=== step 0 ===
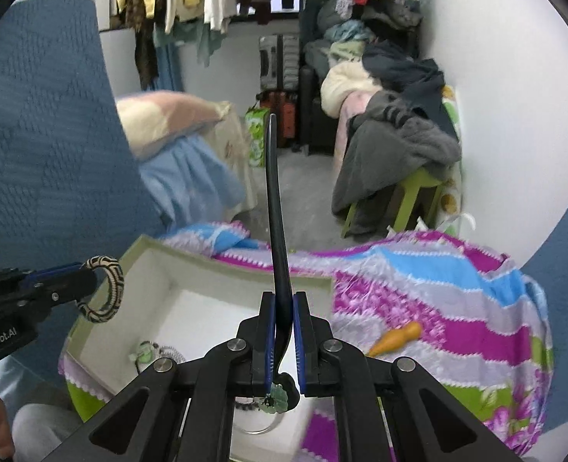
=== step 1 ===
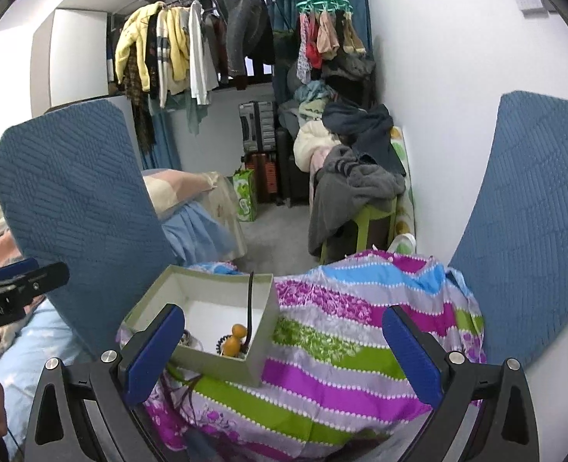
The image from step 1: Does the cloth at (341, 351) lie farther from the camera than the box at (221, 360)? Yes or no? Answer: Yes.
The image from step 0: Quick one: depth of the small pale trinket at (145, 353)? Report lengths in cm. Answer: 25.2 centimeters.
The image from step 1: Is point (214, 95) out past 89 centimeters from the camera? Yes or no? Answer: Yes.
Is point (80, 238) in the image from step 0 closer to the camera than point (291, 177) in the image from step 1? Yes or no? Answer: Yes.
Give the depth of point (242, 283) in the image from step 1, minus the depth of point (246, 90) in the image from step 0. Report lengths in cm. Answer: -149.1 centimeters.
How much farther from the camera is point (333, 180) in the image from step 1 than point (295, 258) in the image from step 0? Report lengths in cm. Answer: 55.7 centimeters.
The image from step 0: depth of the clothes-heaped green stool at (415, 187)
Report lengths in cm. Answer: 62.6 centimeters.
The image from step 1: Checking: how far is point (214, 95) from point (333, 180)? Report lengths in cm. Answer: 183.2 centimeters.
